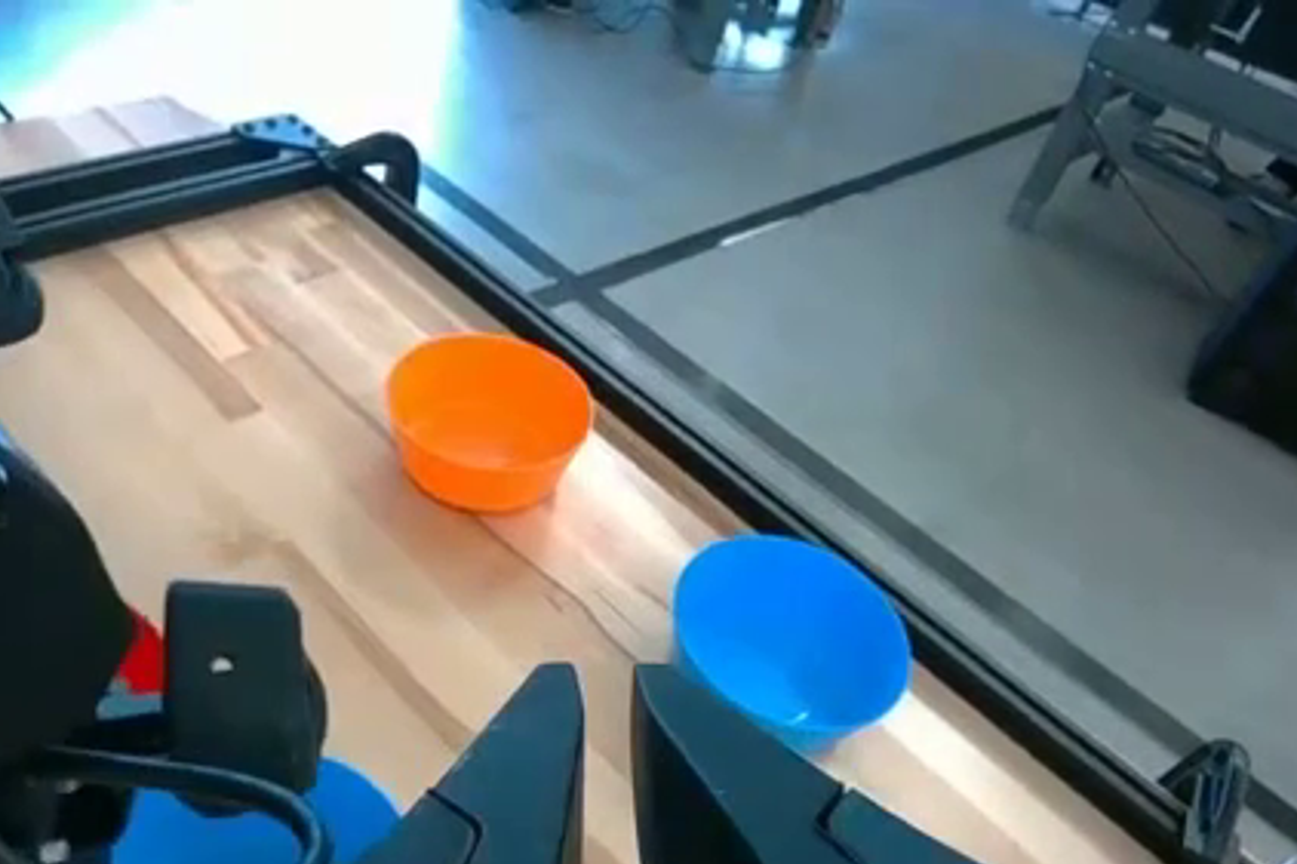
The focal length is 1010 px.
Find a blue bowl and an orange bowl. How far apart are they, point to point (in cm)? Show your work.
Blue bowl: at (788, 625), depth ~ 53.2 cm
Orange bowl: at (487, 398), depth ~ 61.6 cm
Offset in the image plane ~ 21.1 cm
Depth offset = 61.6 - 53.2 = 8.4 cm
Distance = sqrt(offset in the image plane**2 + depth offset**2) = sqrt(21.1**2 + 8.4**2) = 22.7 cm
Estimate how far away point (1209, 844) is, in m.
0.469
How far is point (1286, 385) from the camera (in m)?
2.297
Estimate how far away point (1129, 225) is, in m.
3.033
